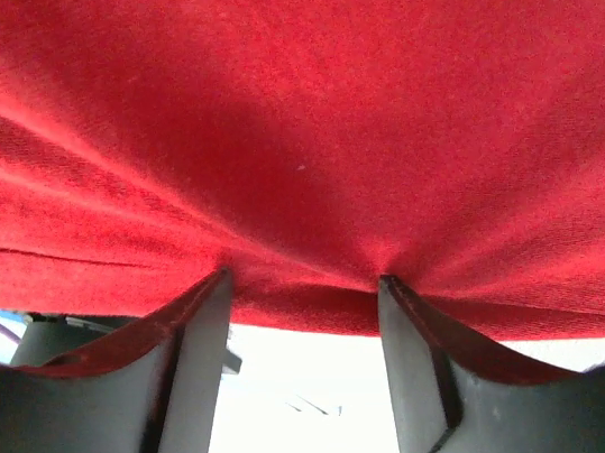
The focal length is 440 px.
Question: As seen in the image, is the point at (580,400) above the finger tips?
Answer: no

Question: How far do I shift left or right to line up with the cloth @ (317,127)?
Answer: right 0.004 m

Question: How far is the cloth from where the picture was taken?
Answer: approx. 0.090 m

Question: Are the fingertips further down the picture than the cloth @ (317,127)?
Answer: yes

